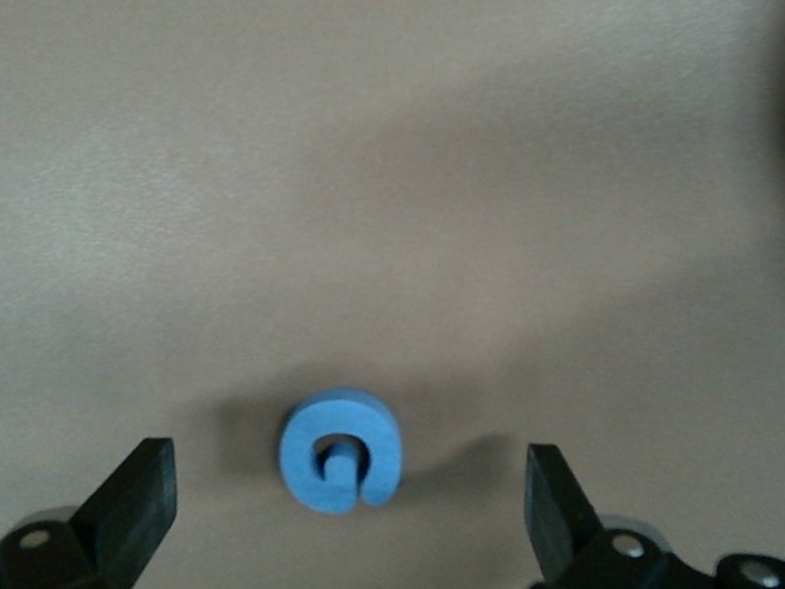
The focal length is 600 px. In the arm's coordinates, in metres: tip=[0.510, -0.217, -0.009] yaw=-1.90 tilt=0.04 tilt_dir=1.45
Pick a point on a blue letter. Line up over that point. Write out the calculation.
Blue letter: pixel (335, 449)
Going straight down, the gripper lands at: (351, 471)
Gap right in the picture ≈ -0.003 m
Gap up in the picture ≈ 0.009 m
Picture right, in the arm's axes = (cos(yaw), sin(yaw)) = (cos(-1.90), sin(-1.90)) = (-0.323, -0.946)
Picture up, in the arm's axes = (-sin(yaw), cos(yaw)) = (0.946, -0.323)
Move = gap right * picture right + gap up * picture up = -0.003 * (-0.323, -0.946) + 0.009 * (0.946, -0.323) = (0.009, 0.000) m
Goal = tip + move = (0.510, -0.217) + (0.009, 0.000) = (0.519, -0.217) m
Distance to move = sqrt(0.009^2 + 0.000^2) = 0.009 m
Lined up before the move (within 0.02 m)? 0.009 < 0.02, so yes
